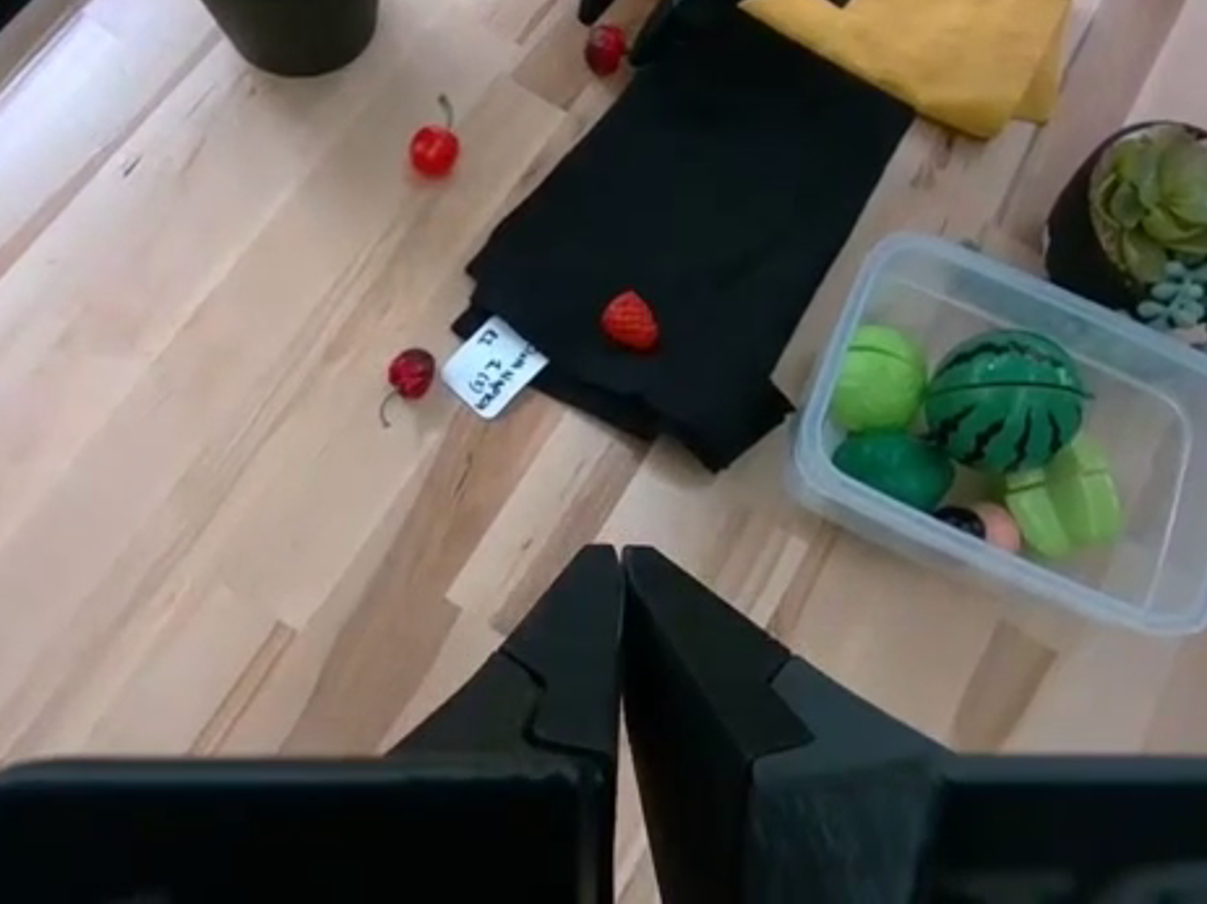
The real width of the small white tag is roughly 41 mm.
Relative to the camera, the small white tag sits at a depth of 411 mm.
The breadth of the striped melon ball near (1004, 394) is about 61 mm.
